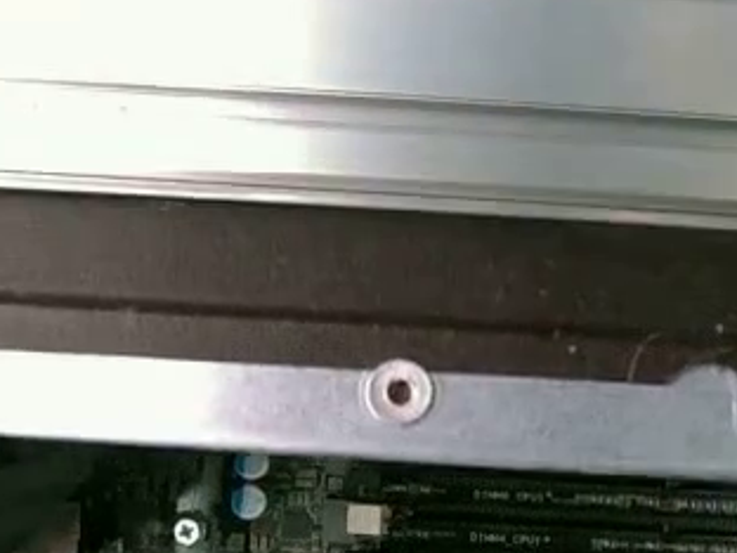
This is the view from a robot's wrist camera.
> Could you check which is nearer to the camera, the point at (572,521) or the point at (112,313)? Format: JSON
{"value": "point at (112,313)"}
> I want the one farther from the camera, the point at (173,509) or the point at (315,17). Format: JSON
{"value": "point at (315,17)"}
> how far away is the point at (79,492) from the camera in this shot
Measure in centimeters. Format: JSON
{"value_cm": 20.4}
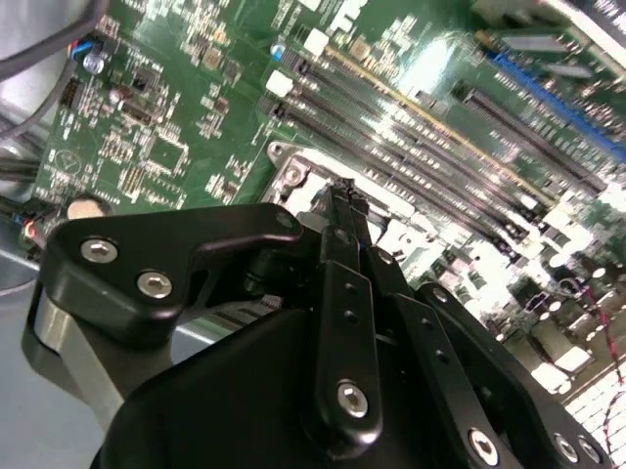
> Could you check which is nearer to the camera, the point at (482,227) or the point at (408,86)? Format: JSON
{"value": "point at (408,86)"}
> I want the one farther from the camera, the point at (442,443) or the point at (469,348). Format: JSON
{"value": "point at (469,348)"}
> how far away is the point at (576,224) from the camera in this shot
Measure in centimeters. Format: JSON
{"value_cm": 20.8}
